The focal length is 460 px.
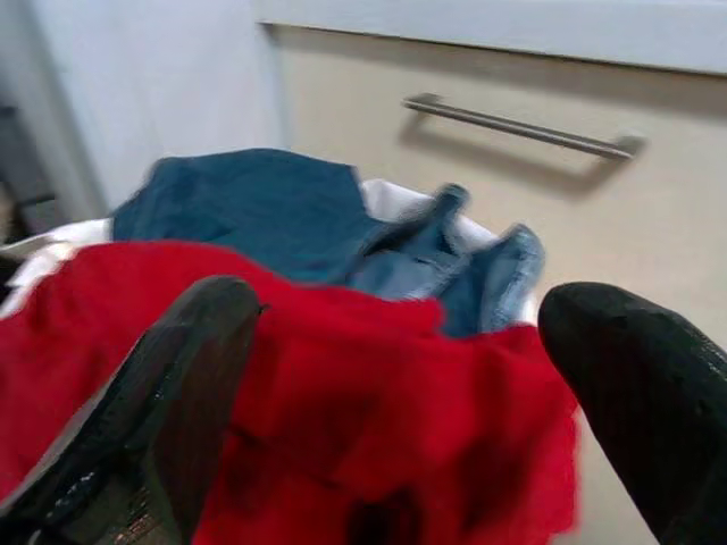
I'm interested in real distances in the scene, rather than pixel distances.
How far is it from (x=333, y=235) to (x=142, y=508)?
0.306 m

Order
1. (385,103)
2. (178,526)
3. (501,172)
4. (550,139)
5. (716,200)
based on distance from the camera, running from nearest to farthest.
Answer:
(178,526)
(716,200)
(550,139)
(501,172)
(385,103)

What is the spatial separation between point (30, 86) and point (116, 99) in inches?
3.14

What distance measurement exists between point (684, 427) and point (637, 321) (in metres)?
0.017

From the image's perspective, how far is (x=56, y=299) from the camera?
176 mm

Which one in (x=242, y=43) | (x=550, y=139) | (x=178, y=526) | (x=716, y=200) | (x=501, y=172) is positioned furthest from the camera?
(x=242, y=43)

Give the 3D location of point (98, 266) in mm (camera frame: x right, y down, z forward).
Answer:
(-104, -1, 183)

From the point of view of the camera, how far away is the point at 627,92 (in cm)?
29.4

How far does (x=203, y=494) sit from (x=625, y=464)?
72 millimetres

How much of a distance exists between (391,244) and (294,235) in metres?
0.078

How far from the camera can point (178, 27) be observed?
486mm

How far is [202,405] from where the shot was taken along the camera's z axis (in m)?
0.074

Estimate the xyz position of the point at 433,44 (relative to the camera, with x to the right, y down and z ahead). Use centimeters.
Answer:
(6.2, -18.9, 38.5)

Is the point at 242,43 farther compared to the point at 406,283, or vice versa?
the point at 242,43

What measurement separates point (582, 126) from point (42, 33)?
0.467m

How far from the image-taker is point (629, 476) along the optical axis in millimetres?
78

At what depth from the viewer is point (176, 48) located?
49.2 centimetres

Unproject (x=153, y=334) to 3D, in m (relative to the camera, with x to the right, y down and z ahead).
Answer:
(-0.032, 0.010, 0.071)

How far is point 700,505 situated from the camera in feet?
0.205

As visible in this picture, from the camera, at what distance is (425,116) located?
423 millimetres

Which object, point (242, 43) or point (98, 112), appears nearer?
point (98, 112)

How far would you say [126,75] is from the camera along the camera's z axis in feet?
1.540

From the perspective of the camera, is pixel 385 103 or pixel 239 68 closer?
pixel 385 103
